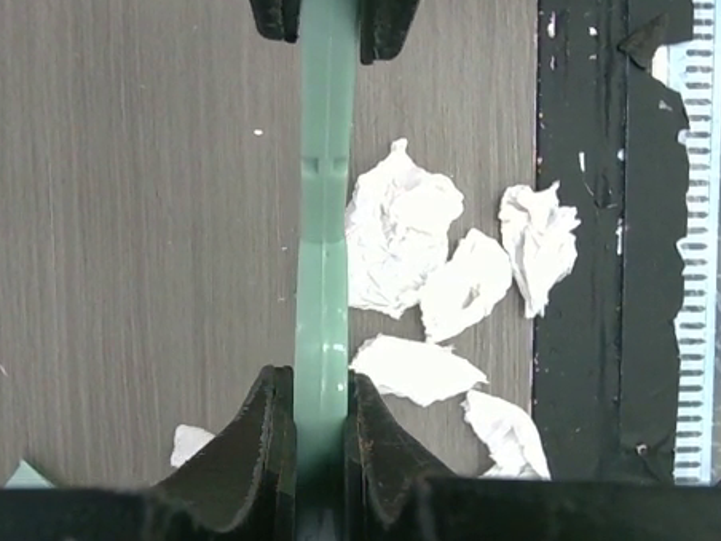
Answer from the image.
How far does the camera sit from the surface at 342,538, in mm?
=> It's 116 mm away.
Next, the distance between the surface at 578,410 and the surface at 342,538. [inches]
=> That's roughly 14.2 in.
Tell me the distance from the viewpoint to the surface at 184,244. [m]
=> 0.424 m.
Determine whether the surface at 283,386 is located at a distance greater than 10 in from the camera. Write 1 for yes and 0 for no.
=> 0
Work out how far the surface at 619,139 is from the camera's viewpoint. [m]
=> It's roughly 0.443 m from the lens.
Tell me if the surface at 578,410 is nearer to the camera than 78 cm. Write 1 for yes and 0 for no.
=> 1
